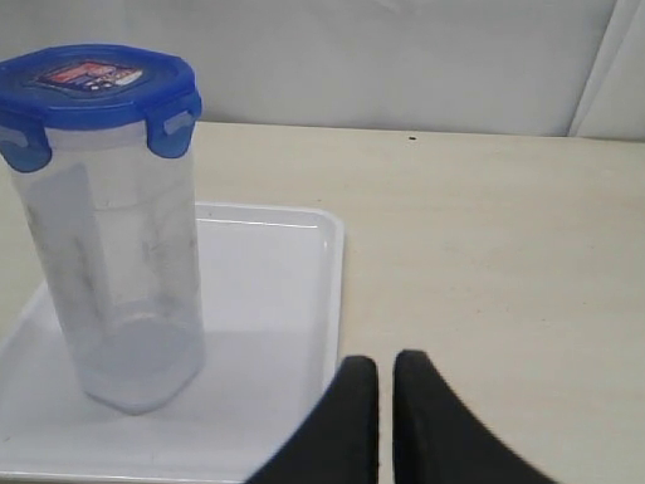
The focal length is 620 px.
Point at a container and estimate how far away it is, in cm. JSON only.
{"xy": [89, 122], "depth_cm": 22.7}
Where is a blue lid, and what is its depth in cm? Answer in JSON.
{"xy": [78, 87], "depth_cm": 24.1}
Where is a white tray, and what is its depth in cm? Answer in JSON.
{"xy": [270, 260], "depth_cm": 48.0}
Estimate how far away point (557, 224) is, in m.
0.550
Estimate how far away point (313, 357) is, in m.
0.393
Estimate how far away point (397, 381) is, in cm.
10.2
